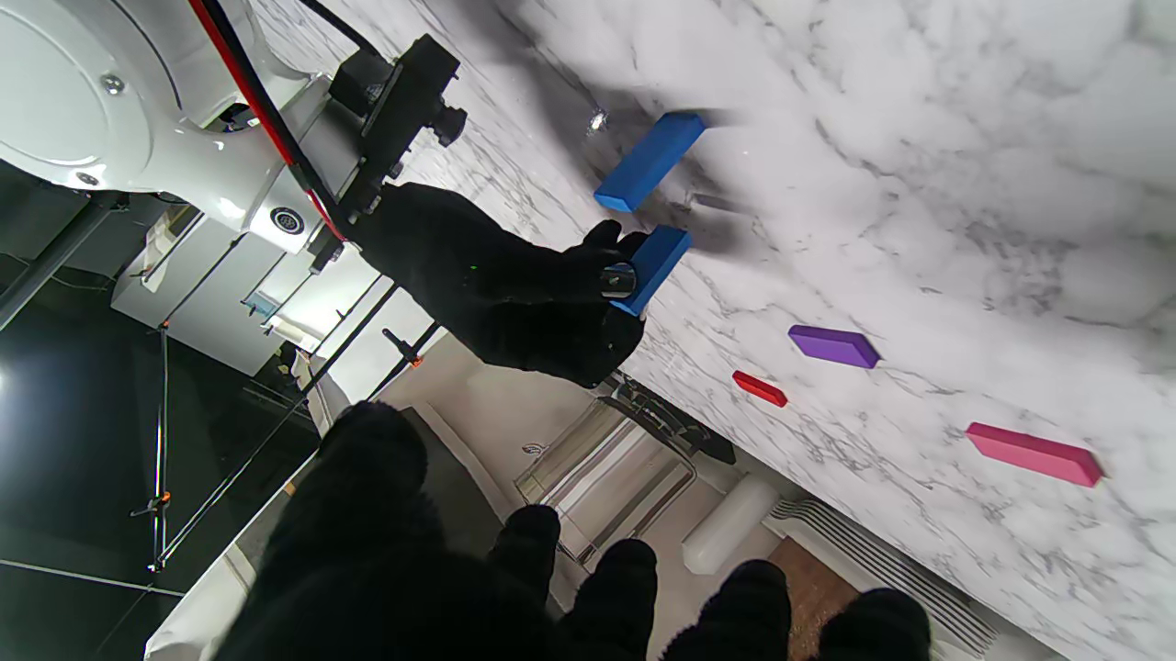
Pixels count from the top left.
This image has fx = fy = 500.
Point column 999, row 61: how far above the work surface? Around 0.0 centimeters.
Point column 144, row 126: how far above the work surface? Around 13.0 centimeters.
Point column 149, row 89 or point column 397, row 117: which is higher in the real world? Point column 149, row 89.
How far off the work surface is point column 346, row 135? Around 8.3 centimeters.
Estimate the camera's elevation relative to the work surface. Around 11.4 centimeters.
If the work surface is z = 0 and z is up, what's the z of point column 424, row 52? Around 3.9 centimeters.
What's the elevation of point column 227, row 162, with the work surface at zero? Around 12.3 centimeters.
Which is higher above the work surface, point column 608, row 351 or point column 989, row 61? Point column 608, row 351.
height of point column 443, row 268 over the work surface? Around 10.0 centimeters.
